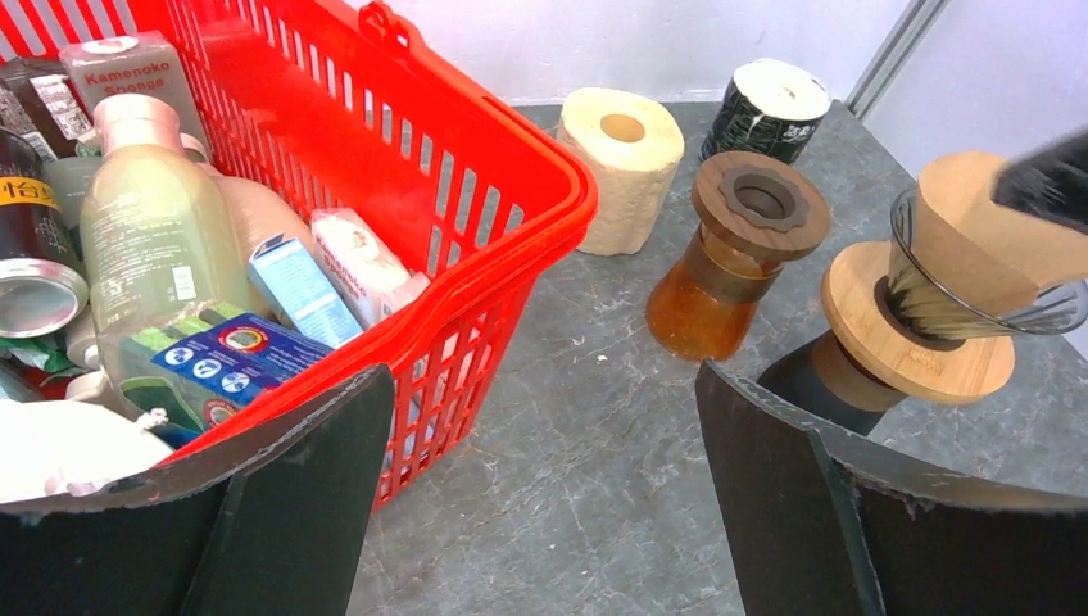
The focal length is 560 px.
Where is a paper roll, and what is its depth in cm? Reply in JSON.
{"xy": [629, 159], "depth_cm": 45.1}
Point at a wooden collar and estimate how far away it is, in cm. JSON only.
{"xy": [798, 236], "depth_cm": 37.5}
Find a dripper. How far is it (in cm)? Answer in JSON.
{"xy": [918, 322], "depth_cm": 32.2}
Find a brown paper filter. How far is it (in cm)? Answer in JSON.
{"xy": [988, 218], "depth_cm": 27.4}
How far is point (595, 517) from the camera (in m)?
0.381
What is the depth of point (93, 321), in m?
0.322
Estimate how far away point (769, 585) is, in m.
0.102
